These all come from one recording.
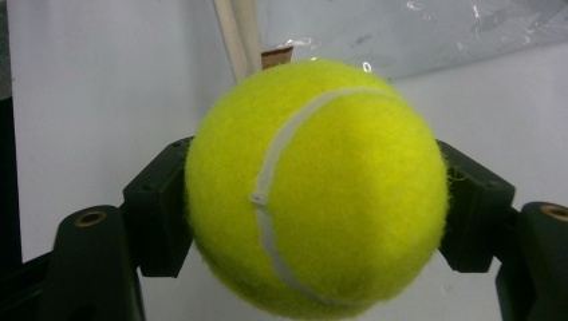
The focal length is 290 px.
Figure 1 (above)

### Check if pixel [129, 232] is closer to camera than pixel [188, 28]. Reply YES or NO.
YES

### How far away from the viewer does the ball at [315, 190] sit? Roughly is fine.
6 centimeters

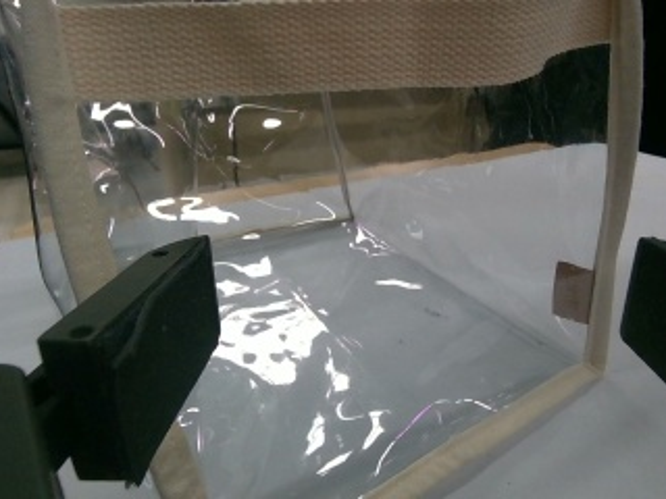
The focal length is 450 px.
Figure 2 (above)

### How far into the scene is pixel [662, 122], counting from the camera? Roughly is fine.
83 centimeters

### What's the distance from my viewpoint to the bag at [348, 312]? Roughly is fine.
28 centimeters

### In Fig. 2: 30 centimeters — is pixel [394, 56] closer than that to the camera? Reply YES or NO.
YES

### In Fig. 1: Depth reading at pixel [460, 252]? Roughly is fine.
8 centimeters

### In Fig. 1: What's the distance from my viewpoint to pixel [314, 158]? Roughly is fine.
6 centimeters

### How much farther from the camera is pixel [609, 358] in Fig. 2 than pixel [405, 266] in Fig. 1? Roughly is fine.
17 centimeters

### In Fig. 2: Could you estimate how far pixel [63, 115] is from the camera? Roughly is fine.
12 centimeters

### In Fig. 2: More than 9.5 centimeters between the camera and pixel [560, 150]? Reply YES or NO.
YES

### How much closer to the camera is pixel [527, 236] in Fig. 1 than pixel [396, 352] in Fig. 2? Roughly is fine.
18 centimeters

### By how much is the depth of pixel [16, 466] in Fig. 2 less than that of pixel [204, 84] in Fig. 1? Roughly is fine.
15 centimeters

